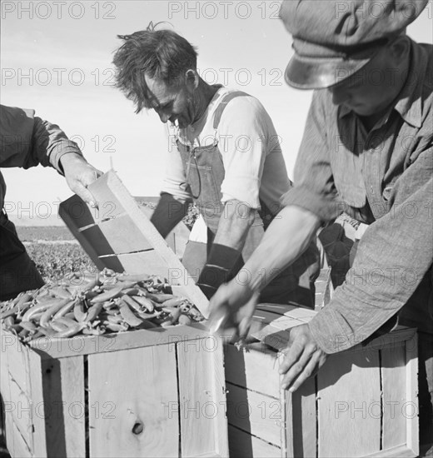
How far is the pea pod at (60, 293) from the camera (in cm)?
264.3
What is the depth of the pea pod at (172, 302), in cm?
253.3
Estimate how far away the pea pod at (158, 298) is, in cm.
257.6
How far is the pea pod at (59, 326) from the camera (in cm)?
230.5
